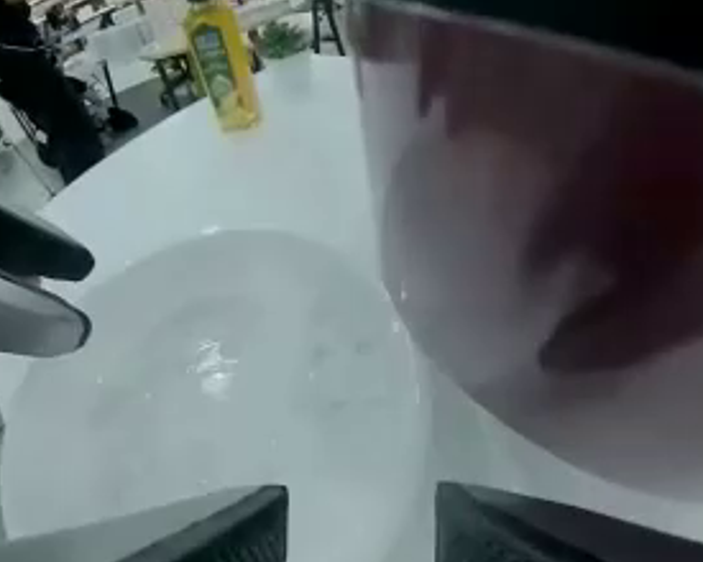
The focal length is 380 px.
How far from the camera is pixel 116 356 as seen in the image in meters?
0.228

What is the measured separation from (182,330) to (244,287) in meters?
0.048

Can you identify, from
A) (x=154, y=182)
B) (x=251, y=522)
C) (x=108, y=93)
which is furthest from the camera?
(x=108, y=93)

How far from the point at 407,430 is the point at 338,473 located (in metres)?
0.039

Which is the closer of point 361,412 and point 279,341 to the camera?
point 361,412

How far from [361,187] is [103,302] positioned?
211mm

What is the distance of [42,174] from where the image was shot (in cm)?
241.9

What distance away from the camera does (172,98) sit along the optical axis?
2475 millimetres

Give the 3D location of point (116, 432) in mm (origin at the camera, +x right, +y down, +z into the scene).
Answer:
(-138, 88, 198)

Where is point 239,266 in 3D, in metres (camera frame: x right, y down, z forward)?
(-0.073, -0.009, 0.246)

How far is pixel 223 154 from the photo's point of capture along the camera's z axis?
39.9 centimetres

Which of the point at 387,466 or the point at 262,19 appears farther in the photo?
the point at 262,19

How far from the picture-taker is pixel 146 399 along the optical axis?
0.689 feet

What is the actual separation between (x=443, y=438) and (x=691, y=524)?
0.396 ft

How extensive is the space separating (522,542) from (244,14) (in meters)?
1.274

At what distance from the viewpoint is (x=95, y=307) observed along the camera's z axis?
232mm

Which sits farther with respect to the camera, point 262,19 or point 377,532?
point 262,19

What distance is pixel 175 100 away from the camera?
8.100ft

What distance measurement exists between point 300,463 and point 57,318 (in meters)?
0.134

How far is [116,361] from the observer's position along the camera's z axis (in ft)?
0.741

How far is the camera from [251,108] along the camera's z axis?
414 mm

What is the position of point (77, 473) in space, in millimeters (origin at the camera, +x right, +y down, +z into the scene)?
(-157, 109, 181)

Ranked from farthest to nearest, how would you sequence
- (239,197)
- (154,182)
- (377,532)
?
(154,182) → (239,197) → (377,532)
